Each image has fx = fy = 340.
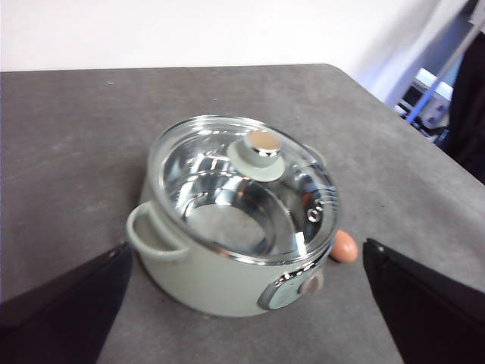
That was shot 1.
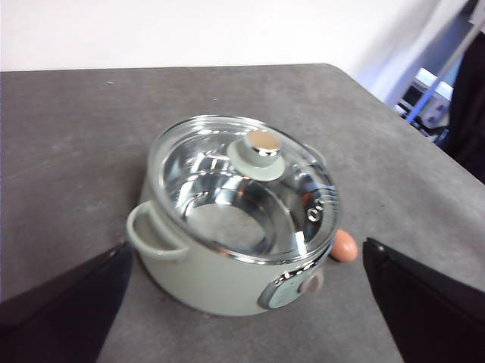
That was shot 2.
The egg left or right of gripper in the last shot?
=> right
